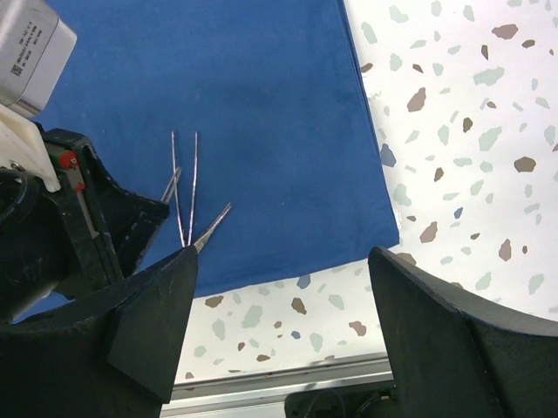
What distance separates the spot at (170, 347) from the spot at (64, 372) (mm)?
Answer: That's roughly 56 mm.
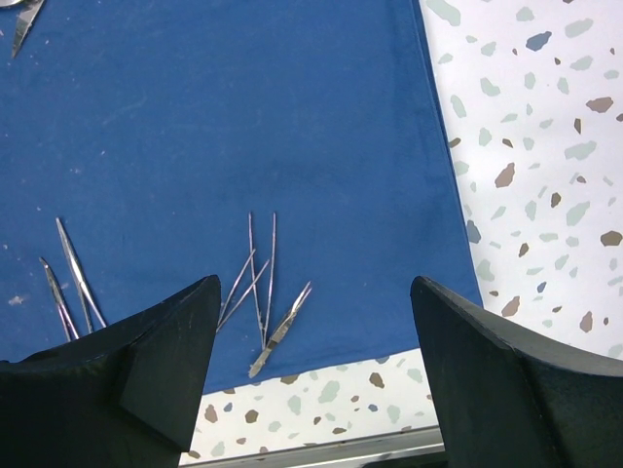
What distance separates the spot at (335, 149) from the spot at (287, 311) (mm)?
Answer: That's roughly 143 mm.
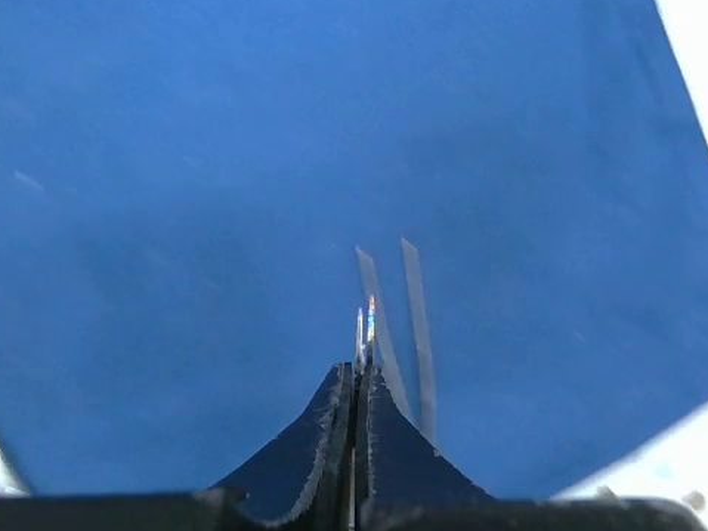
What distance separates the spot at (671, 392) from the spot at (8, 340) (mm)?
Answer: That's roughly 286 mm.
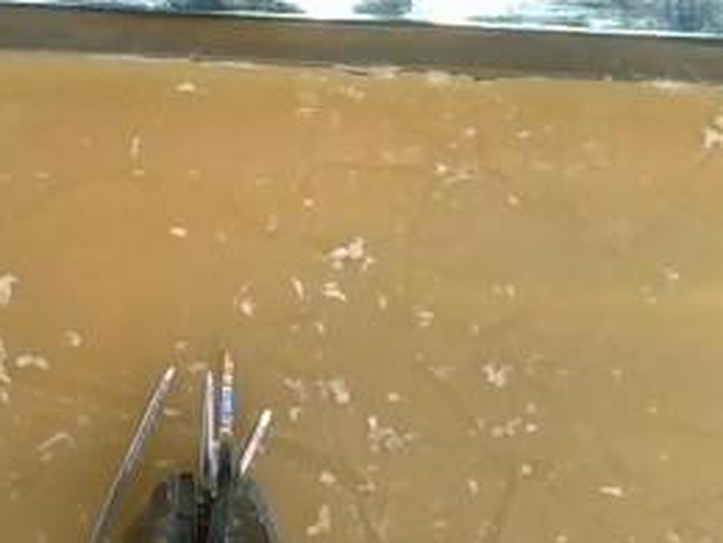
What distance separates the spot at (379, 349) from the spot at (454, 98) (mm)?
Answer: That's roughly 38 mm.
